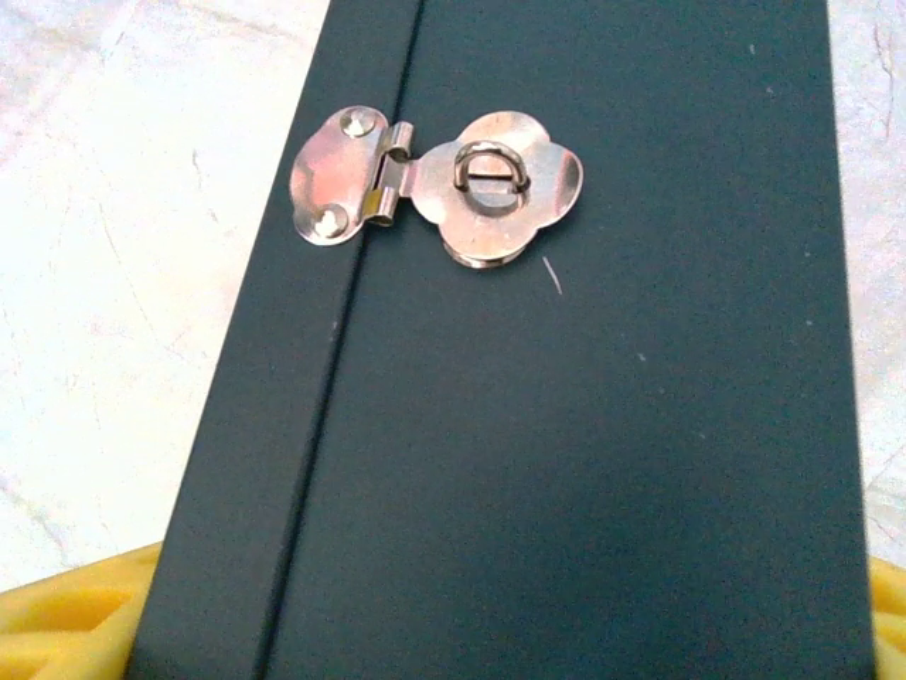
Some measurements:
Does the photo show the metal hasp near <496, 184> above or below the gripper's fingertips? above
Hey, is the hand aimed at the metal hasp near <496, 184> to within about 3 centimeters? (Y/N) N
